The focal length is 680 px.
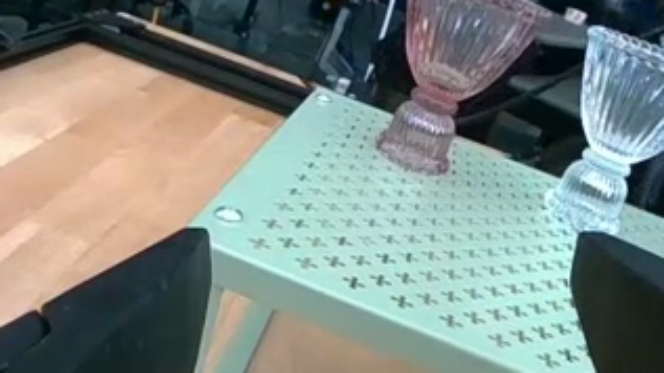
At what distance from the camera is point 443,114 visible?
32.0cm

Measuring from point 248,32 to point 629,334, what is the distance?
3.030 metres

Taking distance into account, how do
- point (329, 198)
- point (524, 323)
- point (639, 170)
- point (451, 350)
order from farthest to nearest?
point (639, 170)
point (329, 198)
point (524, 323)
point (451, 350)

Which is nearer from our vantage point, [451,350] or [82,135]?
[451,350]

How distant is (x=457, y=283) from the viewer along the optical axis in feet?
0.777

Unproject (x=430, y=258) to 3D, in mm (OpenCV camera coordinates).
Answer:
(35, 26, 247)

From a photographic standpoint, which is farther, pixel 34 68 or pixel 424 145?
pixel 34 68

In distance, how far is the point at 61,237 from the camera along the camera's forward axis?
16.48 inches

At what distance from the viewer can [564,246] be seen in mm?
302

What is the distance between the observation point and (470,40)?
0.292 meters

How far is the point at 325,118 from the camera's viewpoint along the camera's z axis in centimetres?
35.6

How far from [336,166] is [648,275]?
8.42 inches

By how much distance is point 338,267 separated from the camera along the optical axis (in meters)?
0.219

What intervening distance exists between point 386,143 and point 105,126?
331 mm

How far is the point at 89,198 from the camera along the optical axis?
46.9cm

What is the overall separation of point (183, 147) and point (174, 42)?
283 millimetres

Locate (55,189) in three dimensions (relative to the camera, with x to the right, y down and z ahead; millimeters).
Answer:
(-190, 2, 465)

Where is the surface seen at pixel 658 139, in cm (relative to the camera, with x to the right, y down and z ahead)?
(14.1, -2.1, 29.3)

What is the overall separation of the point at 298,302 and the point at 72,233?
269 mm

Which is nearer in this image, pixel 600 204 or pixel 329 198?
pixel 329 198

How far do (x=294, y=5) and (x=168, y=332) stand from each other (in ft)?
9.712

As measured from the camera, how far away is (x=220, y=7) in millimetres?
3018

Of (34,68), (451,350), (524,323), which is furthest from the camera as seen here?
(34,68)
